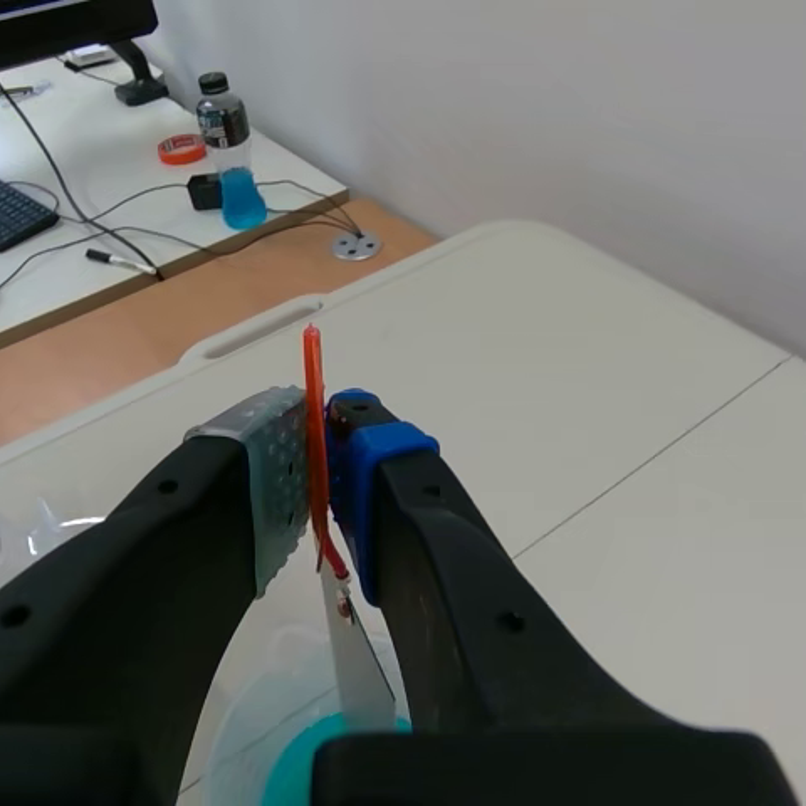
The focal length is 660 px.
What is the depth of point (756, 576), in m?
0.356
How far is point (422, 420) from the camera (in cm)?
44.7
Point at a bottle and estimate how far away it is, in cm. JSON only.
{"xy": [222, 109], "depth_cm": 88.5}
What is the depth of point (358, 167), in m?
1.060
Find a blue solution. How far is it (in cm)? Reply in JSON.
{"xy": [244, 205], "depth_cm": 100.3}
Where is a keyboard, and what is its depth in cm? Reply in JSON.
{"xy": [0, 217], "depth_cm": 106.2}
